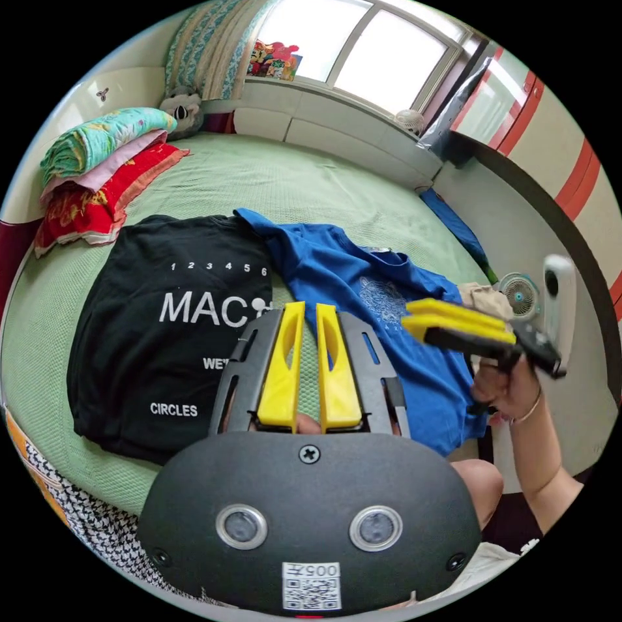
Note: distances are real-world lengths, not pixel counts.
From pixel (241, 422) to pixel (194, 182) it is 79 centimetres.
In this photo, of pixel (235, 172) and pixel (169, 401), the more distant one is pixel (235, 172).
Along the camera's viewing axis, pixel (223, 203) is 47 centimetres out.
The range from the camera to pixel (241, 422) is 6 centimetres.
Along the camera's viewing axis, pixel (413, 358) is 39 centimetres out.
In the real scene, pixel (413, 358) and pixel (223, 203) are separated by 68 centimetres, point to point.
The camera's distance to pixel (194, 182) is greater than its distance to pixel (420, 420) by 18 centimetres.
